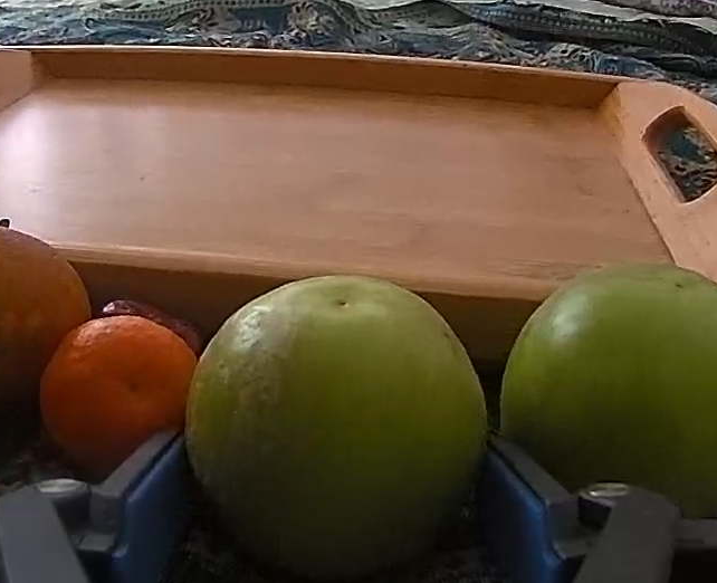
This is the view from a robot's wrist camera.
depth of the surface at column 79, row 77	44 cm
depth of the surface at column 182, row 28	60 cm
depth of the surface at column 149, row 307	20 cm
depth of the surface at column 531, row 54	57 cm
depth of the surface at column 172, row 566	15 cm
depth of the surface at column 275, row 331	12 cm
